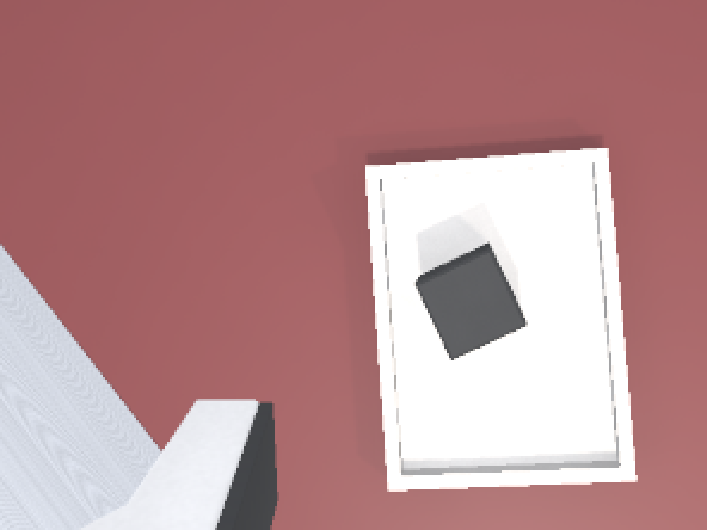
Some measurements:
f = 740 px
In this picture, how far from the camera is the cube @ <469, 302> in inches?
12.1

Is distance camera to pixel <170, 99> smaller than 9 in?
No

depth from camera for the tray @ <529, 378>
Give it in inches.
13.5

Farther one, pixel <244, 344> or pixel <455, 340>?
pixel <244, 344>

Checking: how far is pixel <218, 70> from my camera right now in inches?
13.9

